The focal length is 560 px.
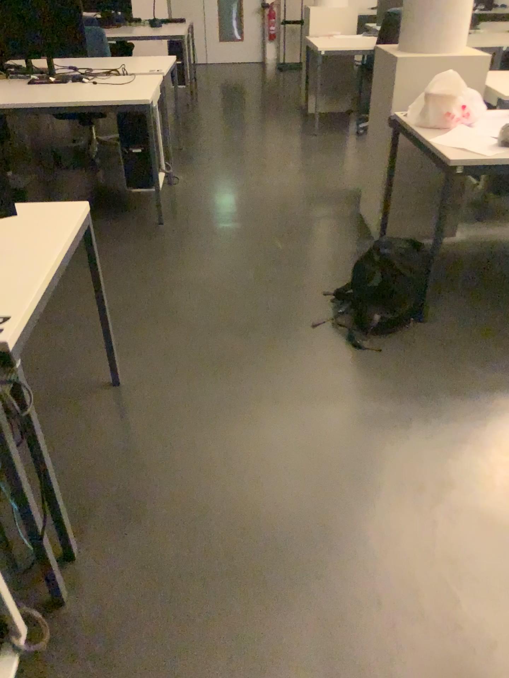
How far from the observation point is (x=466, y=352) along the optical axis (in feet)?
7.68

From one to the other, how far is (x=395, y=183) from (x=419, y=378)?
125cm

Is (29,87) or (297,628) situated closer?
(297,628)

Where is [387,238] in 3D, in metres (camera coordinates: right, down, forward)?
(0.75, -0.52, 3.15)

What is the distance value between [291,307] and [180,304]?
533mm

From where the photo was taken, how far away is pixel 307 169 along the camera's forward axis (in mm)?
4379

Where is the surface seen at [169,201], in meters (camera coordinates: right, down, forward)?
(-0.57, -0.89, 3.85)

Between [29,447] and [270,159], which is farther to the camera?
[270,159]

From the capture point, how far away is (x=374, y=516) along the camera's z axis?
1.66 m

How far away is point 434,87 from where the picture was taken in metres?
2.46

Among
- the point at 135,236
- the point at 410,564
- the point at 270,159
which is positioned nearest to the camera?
the point at 410,564

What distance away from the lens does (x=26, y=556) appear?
1388 millimetres

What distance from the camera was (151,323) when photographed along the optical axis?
257 centimetres

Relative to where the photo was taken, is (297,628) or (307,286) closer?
(297,628)

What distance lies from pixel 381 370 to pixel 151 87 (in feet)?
7.27

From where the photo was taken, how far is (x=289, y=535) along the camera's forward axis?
1.61m

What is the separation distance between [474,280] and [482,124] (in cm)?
75

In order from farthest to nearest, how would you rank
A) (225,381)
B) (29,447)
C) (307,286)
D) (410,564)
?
(307,286) > (225,381) > (410,564) > (29,447)

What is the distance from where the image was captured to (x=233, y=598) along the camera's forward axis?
1454 millimetres

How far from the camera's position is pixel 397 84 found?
2.81 metres

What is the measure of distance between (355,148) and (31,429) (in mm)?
4208

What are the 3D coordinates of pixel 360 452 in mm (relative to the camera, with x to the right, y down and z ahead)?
(357, 404, 1877)

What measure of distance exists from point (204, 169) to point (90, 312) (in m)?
2.17
